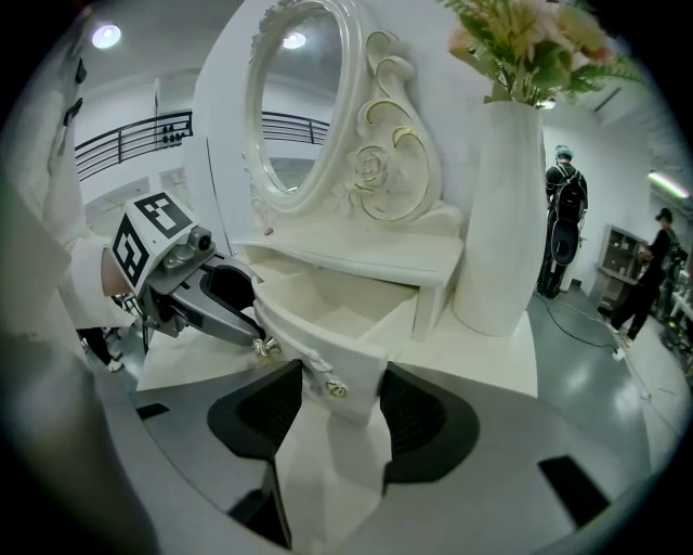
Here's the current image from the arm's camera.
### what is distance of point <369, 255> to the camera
154 mm

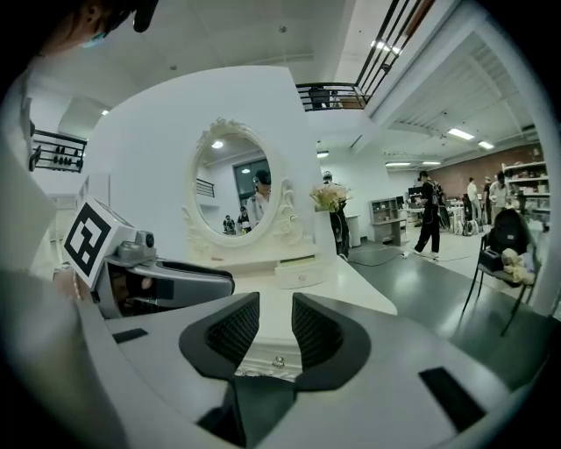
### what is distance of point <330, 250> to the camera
566 mm

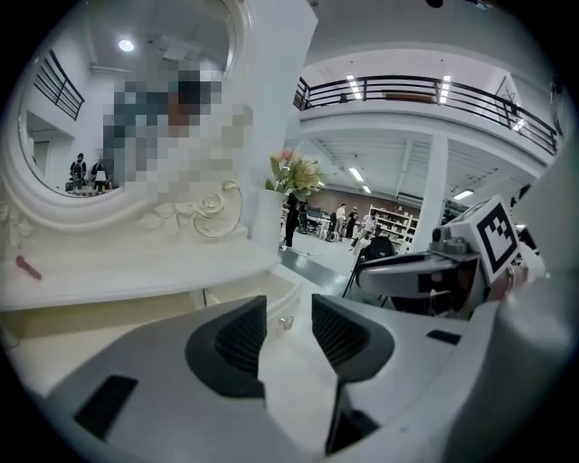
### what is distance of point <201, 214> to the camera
236 mm

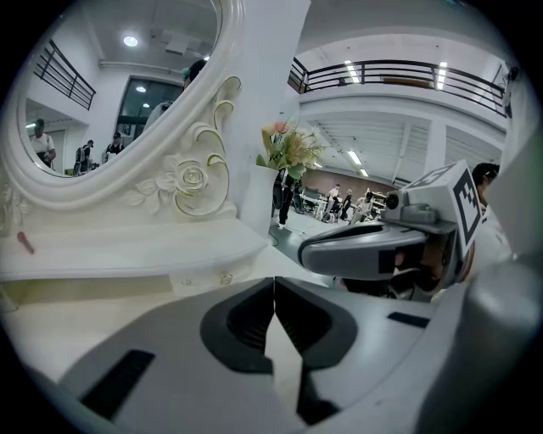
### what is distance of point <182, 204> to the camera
224 mm

